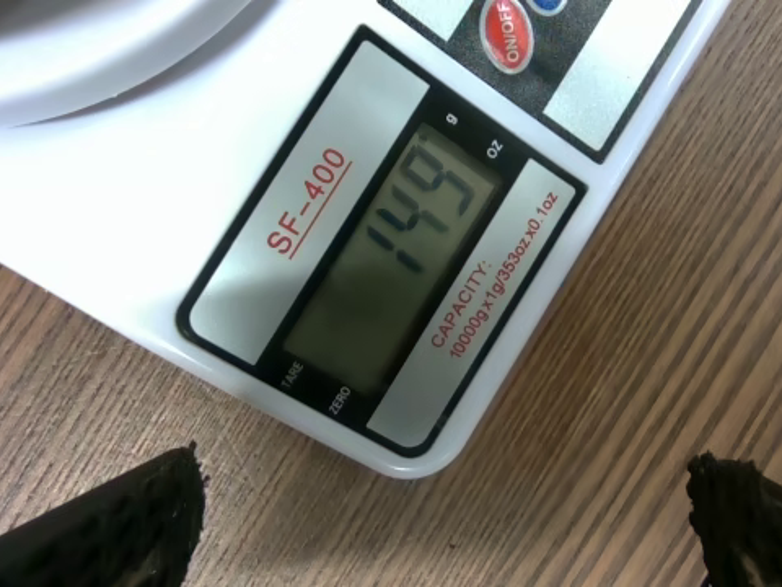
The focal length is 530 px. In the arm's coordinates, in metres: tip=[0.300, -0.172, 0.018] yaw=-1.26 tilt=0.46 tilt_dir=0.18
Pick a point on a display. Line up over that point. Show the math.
Display: pixel (355, 325)
Going straight down, the gripper lands at: (452, 458)
Gap right in the image ≈ -0.020 m
Gap up in the image ≈ 0.027 m
Image right, in the arm's axes = (cos(yaw), sin(yaw)) = (cos(-1.26), sin(-1.26)) = (0.306, -0.952)
Image up, in the arm's axes = (-sin(yaw), cos(yaw)) = (0.952, 0.306)
Move = gap right · image right + gap up · image up = -0.020 · (0.306, -0.952) + 0.027 · (0.952, 0.306) = (0.020, 0.027) m
New position = tip + move = (0.300, -0.172) + (0.020, 0.027) = (0.320, -0.145) m
Length of the move = √(0.020² + 0.027²) = 0.034 m
Lined up already (within 0.02 m)? 0.034 ≥ 0.02, so no
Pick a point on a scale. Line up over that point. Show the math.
Scale: pixel (316, 211)
Going straight down, the gripper lands at: (452, 458)
Gap right in the image ≈ -0.027 m
Gap up in the image ≈ 0.050 m
Image right, in the arm's axes = (cos(yaw), sin(yaw)) = (cos(-1.26), sin(-1.26)) = (0.306, -0.952)
Image up, in the arm's axes = (-sin(yaw), cos(yaw)) = (0.952, 0.306)
Move = gap right · image right + gap up · image up = -0.027 · (0.306, -0.952) + 0.050 · (0.952, 0.306) = (0.039, 0.041) m
New position = tip + move = (0.300, -0.172) + (0.039, 0.041) = (0.339, -0.131) m
Length of the move = √(0.039² + 0.041²) = 0.057 m
Lined up already (within 0.02 m)? 0.057 ≥ 0.02, so no
